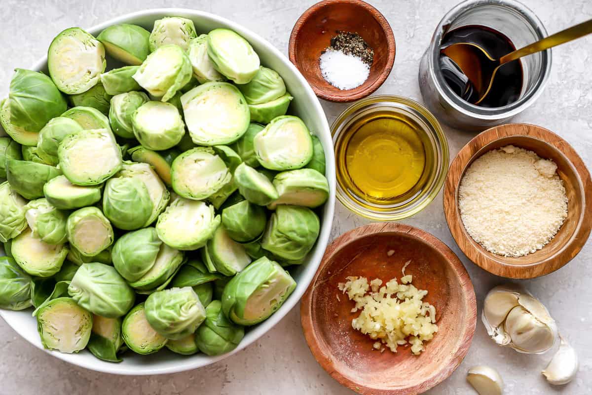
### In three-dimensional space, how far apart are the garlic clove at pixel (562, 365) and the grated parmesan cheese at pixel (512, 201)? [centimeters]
12 centimeters.

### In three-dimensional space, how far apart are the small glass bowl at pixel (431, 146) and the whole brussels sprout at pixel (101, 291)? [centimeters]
24 centimeters.

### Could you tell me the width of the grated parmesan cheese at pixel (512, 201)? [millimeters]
72 millimeters.

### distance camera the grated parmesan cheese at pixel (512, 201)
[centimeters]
50 centimeters.

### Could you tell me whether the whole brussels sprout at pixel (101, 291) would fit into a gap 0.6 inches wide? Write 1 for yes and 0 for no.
0

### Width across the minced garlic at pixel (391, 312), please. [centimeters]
5 centimeters.

